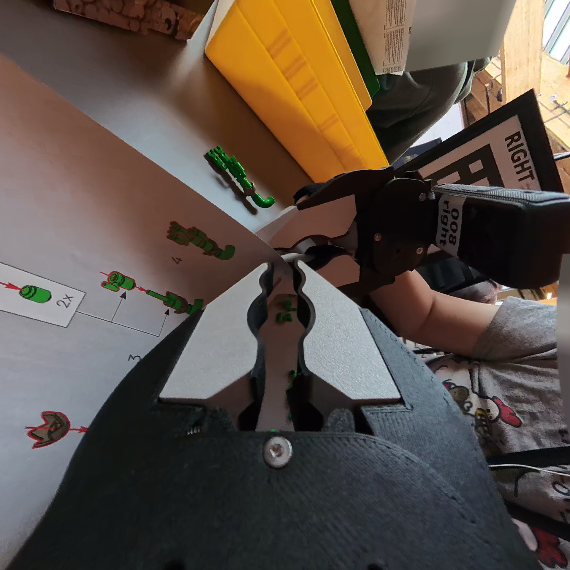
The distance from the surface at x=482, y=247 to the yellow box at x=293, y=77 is 0.245 meters.
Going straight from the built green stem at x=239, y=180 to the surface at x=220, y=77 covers 0.129 meters.
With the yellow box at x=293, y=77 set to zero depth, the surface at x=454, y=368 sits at 0.142 meters.
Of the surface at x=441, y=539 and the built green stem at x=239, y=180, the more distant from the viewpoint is the built green stem at x=239, y=180.
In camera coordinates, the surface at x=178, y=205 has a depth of 0.140 meters.
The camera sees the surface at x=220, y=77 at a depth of 0.245 meters.
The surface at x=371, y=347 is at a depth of 0.079 meters.
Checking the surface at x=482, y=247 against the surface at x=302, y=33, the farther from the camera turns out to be the surface at x=302, y=33.
